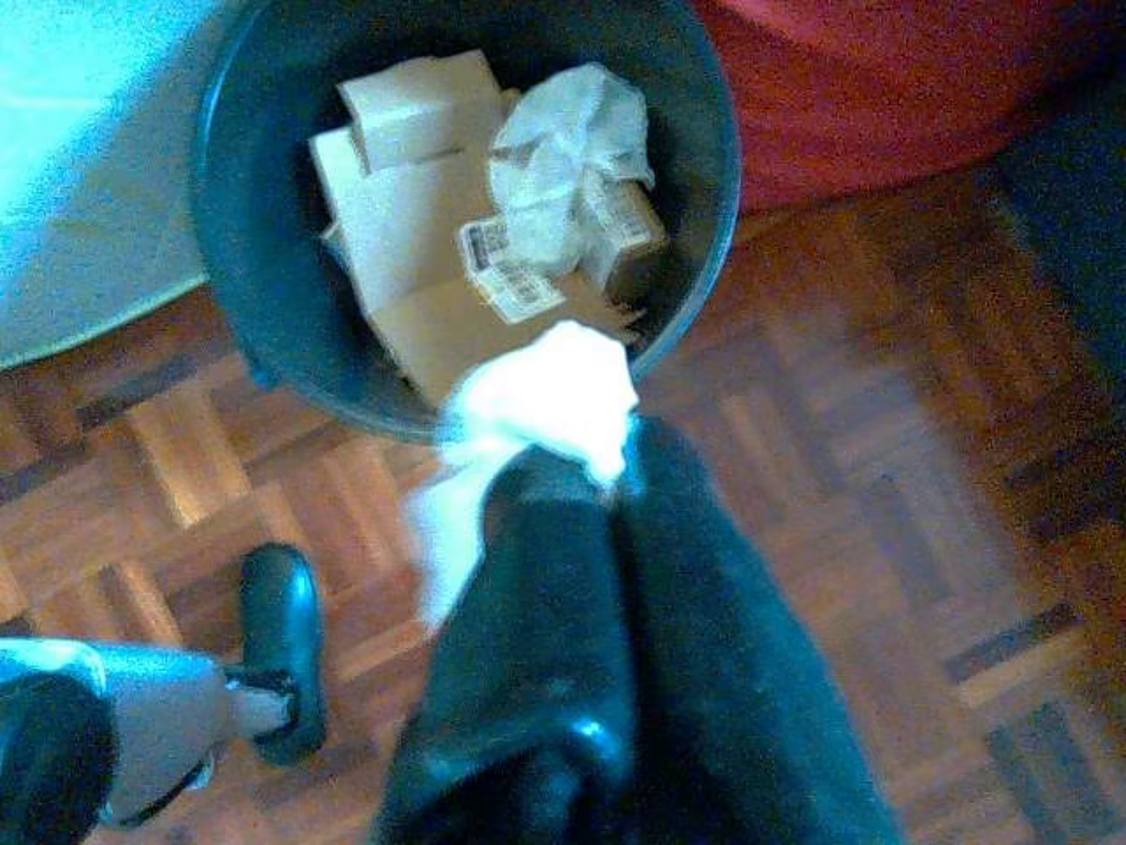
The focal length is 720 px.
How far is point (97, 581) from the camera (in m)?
0.669
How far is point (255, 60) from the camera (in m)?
0.412
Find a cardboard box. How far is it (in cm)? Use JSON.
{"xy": [419, 110], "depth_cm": 46.4}
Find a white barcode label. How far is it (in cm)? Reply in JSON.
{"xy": [518, 291], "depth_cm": 49.5}
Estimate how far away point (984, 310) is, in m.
0.685
